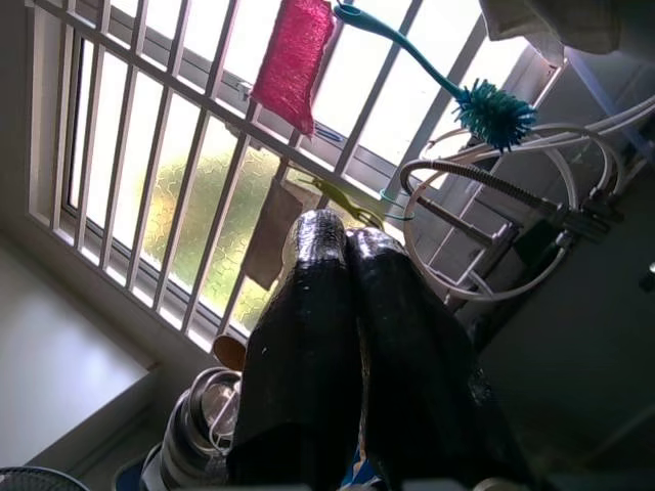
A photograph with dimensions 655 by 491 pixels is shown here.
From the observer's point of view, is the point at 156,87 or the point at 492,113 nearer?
the point at 492,113

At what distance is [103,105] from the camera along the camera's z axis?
1.091 m

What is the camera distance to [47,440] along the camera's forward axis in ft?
3.044

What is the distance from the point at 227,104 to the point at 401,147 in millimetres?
401

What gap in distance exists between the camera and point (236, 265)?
40.51 inches

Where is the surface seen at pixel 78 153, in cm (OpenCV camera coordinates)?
(-75.5, -26.6, 123.9)

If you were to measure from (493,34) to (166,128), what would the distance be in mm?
772

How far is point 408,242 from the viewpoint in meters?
0.678

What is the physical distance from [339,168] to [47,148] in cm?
97.9

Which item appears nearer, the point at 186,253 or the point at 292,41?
the point at 292,41

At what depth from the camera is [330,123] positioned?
795mm

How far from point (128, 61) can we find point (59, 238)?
619mm

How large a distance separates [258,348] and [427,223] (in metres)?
0.661

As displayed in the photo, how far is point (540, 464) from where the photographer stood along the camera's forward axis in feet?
1.934

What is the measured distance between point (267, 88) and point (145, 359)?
0.863 meters

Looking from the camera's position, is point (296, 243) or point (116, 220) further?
point (116, 220)

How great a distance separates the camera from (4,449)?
0.886m

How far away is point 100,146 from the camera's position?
1148mm

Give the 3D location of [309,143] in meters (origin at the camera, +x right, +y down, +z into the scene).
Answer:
(-0.035, -0.194, 0.813)

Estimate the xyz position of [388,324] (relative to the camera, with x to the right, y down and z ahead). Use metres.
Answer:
(0.009, 0.013, 0.063)

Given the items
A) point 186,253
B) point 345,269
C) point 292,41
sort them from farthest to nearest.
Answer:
point 186,253 → point 292,41 → point 345,269

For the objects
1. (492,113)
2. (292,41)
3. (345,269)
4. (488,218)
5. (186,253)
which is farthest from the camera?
(186,253)

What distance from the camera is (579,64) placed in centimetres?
51.0
